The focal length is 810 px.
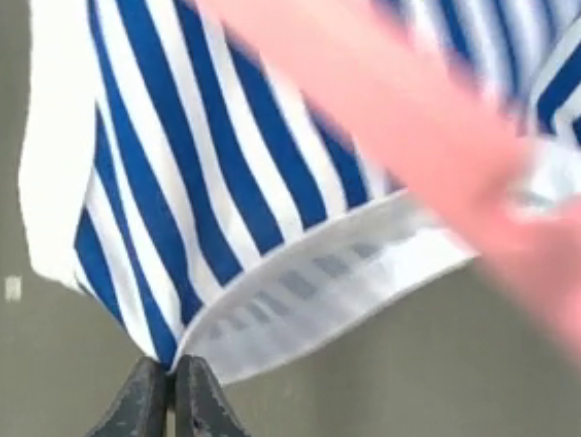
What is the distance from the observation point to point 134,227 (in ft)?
0.522

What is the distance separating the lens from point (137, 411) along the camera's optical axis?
109 millimetres

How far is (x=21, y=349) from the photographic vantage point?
0.807 ft

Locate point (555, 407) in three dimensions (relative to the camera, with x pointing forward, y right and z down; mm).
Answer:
(210, 66, 48)

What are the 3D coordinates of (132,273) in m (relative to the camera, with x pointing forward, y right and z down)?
(0.159, -0.032, 0.011)

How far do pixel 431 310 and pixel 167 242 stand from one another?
8.9 centimetres

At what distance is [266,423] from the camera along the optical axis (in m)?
0.225

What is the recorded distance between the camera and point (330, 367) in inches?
8.81

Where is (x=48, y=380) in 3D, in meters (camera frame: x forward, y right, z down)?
(0.242, -0.075, 0.050)

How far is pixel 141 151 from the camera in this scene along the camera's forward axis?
16.0cm

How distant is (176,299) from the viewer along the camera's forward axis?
157 mm

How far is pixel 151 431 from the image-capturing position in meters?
0.102

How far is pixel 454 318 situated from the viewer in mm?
219
